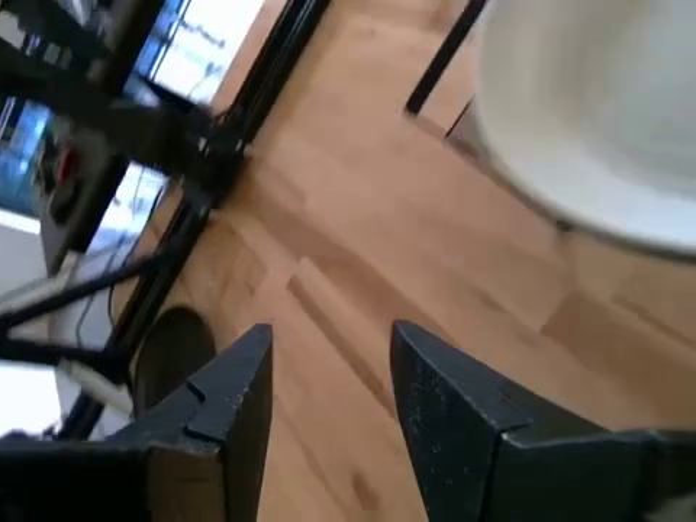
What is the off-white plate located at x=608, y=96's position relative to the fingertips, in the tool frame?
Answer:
11.3 cm to the right, 5.2 cm up, 9.5 cm forward
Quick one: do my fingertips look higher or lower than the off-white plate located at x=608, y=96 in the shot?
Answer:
lower
